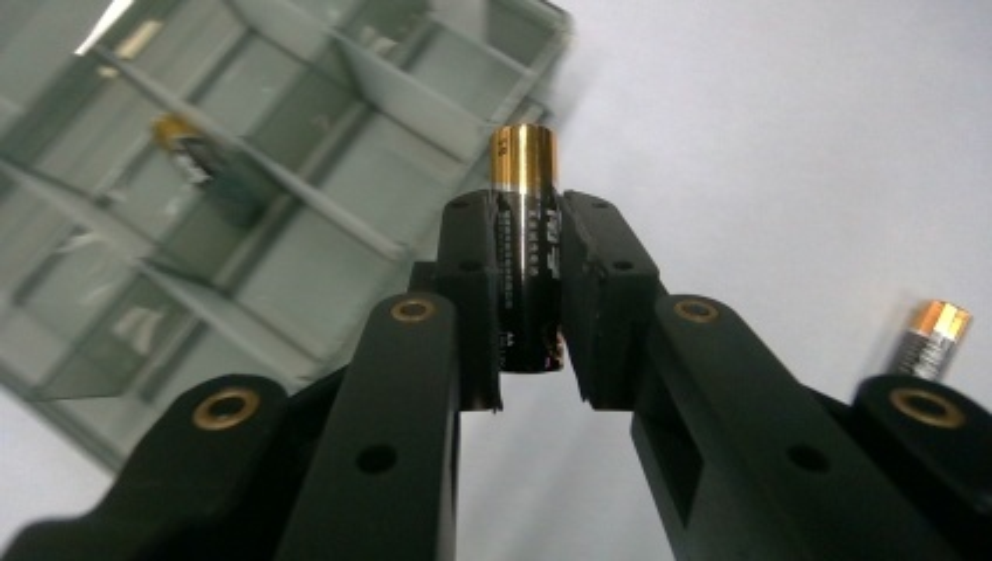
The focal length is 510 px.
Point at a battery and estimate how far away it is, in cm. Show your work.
Position in the image: (522, 146)
Endpoints: (522, 124), (532, 372)
Size in pixels = √((532 − 522)² + (372 − 124)²) = 248 px
Real size ≈ 5.3 cm
Distance = focal length × real size / size in pixels = 510 × 5.3 / 248 = 10.9 cm
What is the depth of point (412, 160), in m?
0.202
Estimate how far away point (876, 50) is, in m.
0.213
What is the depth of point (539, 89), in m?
0.173
